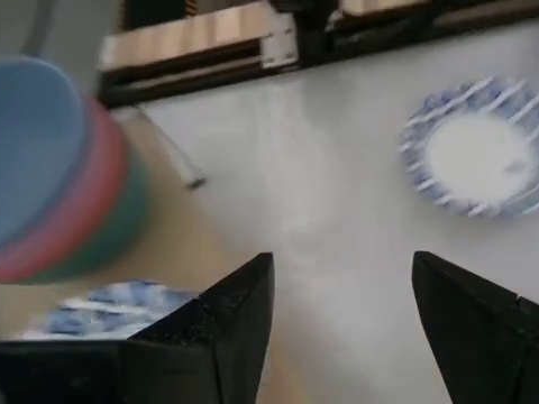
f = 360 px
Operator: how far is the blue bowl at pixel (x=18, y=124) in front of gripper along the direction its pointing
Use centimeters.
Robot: approximately 19.7 cm
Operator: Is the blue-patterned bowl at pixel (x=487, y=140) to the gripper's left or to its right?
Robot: right
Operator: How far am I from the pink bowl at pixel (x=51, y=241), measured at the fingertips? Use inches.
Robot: approximately 8.3 in
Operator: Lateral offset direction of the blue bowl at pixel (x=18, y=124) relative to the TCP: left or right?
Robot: left
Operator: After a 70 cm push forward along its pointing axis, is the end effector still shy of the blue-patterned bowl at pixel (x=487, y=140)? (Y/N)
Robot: N
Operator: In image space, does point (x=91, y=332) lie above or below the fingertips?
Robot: below
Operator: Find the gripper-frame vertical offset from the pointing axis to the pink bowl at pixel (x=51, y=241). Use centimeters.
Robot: down 4.4 cm
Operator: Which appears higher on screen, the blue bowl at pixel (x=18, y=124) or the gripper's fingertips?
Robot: the blue bowl at pixel (x=18, y=124)
